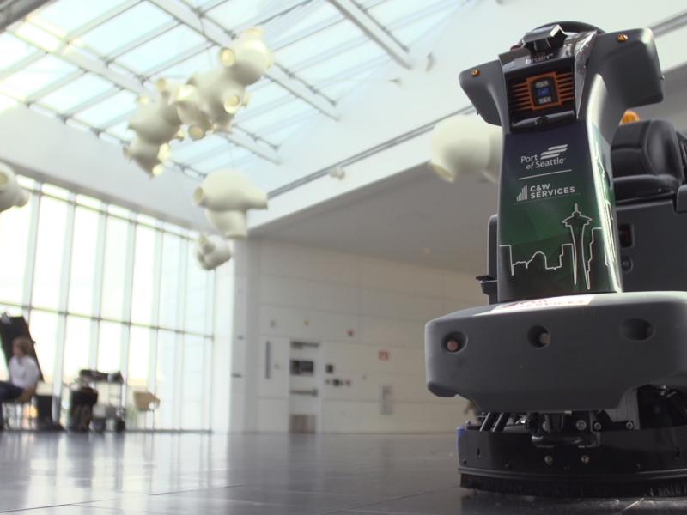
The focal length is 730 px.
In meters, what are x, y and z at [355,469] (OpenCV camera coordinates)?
(0.08, 1.46, 5.02)

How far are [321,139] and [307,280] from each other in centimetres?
710

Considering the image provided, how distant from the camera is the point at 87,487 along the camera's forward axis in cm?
338

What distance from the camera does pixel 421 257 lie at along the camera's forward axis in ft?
101

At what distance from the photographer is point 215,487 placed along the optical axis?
11.3ft

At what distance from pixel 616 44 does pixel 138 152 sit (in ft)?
22.9

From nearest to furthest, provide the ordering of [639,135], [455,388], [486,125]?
[455,388] < [639,135] < [486,125]

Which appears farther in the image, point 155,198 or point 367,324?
point 367,324

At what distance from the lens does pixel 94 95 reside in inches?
803

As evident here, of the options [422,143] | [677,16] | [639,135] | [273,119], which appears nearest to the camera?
[639,135]

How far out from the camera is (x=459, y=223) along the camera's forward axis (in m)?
25.1

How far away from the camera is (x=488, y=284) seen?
350 centimetres

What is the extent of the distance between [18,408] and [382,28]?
1519 cm

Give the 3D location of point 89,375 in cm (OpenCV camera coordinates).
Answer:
(-675, 314, 1938)

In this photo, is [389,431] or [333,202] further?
[389,431]

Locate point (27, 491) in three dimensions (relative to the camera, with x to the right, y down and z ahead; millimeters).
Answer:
(-1353, 1000, 3113)

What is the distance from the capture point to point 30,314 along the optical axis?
2103 centimetres

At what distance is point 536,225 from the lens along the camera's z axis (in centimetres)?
293

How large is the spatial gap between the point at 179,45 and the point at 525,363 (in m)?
17.7

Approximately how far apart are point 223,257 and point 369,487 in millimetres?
11804

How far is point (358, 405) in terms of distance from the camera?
28812mm

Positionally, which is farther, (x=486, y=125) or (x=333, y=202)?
(x=333, y=202)

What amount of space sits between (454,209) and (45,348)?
519 inches
